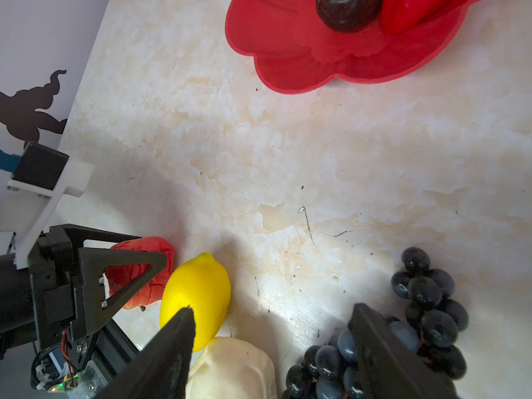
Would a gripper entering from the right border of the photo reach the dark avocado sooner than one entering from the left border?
yes
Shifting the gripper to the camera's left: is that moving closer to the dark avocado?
no
